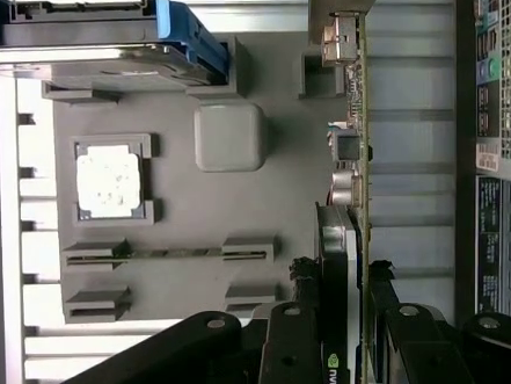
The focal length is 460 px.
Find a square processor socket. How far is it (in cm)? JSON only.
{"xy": [110, 161], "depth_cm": 31.6}
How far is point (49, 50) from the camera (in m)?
0.184
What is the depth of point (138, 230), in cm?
33.2
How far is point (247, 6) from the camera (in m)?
0.337
